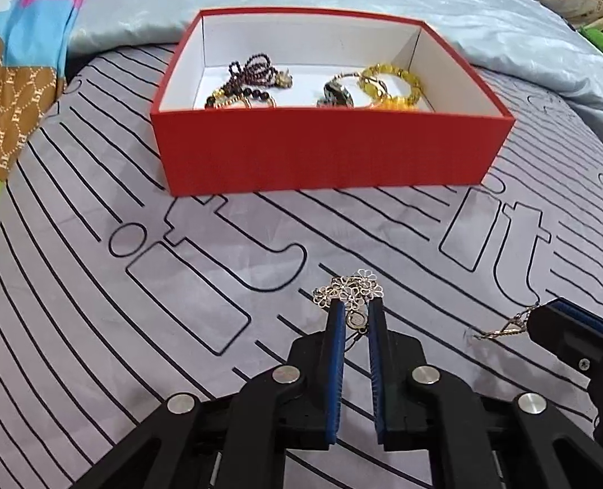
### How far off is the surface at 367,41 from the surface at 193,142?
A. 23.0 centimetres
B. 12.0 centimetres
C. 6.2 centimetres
A. 23.0 centimetres

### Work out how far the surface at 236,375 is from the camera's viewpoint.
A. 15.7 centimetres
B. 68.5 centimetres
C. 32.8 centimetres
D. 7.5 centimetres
A. 15.7 centimetres

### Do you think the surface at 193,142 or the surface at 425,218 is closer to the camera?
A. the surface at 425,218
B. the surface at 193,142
B. the surface at 193,142

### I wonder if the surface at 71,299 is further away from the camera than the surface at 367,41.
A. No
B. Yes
A. No

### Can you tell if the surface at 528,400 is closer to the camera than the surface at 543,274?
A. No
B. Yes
B. Yes

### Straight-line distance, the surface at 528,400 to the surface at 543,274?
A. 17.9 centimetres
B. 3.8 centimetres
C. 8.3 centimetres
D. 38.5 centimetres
A. 17.9 centimetres

